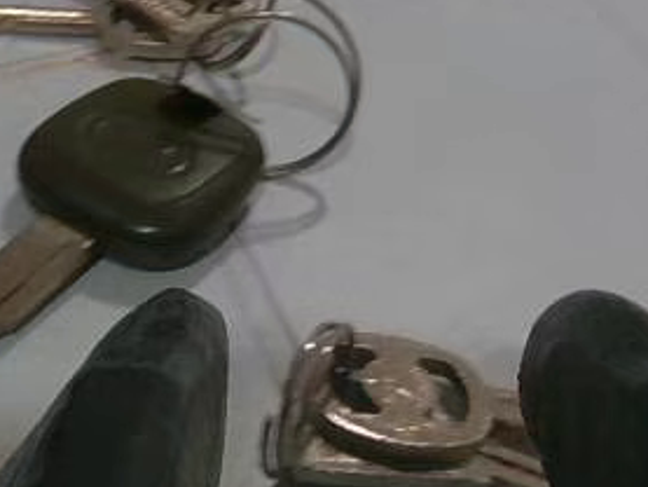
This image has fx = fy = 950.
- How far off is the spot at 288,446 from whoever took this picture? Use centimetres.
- 10.9 centimetres.
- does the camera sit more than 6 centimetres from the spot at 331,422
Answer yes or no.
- Yes.
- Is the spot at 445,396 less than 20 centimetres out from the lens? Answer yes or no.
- Yes.
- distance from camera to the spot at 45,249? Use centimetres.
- 12.6 centimetres.
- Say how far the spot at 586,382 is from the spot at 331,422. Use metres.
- 0.032 metres.
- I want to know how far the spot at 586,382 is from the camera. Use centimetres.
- 9.3 centimetres.
